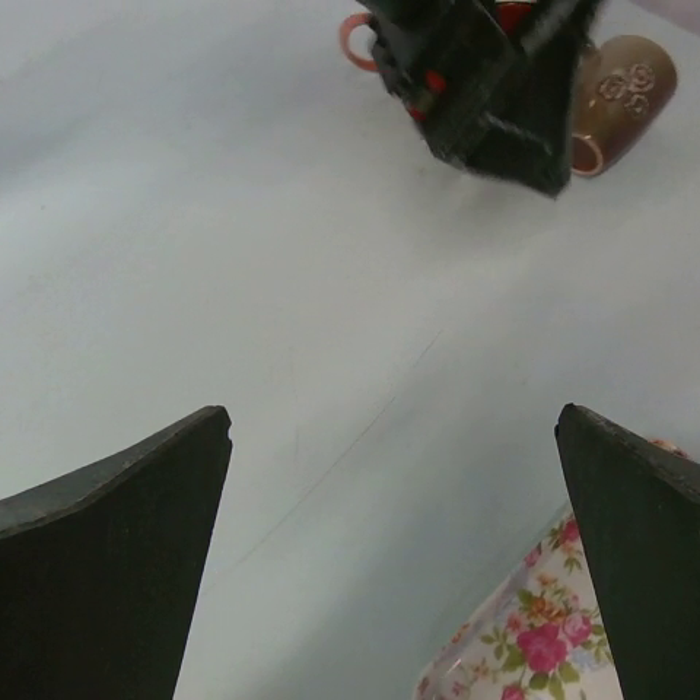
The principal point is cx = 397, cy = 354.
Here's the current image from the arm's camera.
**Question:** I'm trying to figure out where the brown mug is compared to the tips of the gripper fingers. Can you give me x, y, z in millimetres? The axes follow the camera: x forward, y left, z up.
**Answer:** (246, -164, 209)

